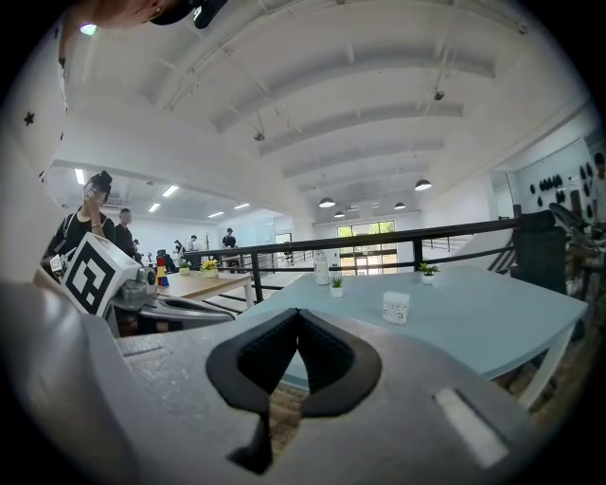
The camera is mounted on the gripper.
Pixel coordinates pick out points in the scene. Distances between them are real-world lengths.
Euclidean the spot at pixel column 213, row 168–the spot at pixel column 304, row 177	10.8 feet
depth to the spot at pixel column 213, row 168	9.2 feet
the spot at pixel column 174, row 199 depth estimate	15.0 feet
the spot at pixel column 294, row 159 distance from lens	14.0 feet
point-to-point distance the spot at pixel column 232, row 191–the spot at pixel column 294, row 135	7.0 feet
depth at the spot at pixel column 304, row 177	17.0 feet
